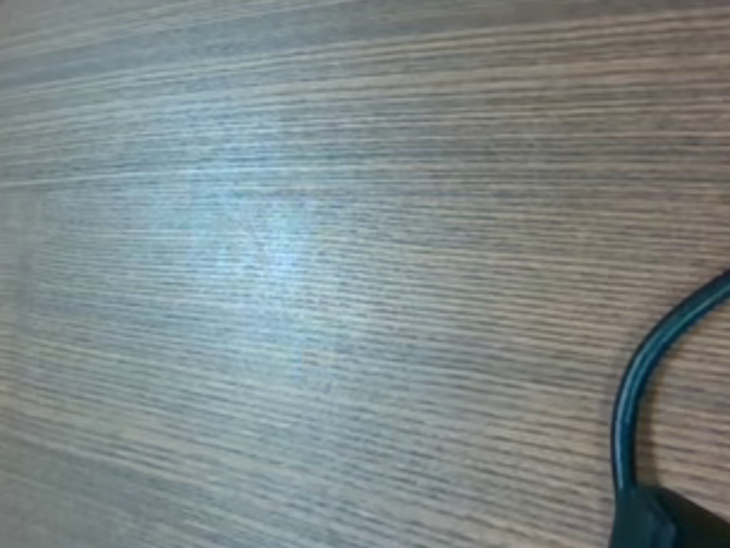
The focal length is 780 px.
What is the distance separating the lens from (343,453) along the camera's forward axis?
237 millimetres

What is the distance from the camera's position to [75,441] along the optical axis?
0.28 metres

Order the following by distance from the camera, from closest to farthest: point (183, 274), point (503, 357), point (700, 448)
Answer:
point (700, 448)
point (503, 357)
point (183, 274)

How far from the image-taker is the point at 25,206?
0.31 meters

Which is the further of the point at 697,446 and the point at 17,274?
the point at 17,274

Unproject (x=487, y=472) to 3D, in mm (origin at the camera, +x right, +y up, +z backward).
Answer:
(32, -53, -218)

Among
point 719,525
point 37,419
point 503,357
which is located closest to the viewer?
point 719,525

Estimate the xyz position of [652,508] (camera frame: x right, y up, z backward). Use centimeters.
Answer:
(3.2, -2.6, -9.3)

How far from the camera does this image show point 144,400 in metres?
0.27

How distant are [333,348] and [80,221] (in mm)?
126

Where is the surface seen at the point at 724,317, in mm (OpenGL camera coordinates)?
(84, -10, -198)

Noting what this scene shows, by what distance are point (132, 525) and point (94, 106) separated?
163mm

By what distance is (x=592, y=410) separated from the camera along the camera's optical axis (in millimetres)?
208

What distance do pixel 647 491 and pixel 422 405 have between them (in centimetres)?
13.3

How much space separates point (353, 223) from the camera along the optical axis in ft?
0.80

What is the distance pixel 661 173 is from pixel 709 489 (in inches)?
3.02

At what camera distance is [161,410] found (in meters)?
0.27

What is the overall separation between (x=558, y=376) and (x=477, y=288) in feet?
0.10

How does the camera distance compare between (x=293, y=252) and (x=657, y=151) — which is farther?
(x=293, y=252)

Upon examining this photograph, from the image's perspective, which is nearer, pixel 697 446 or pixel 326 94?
pixel 697 446

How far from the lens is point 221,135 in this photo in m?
0.27

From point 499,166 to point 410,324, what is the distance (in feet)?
0.17

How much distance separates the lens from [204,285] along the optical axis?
26.7 centimetres
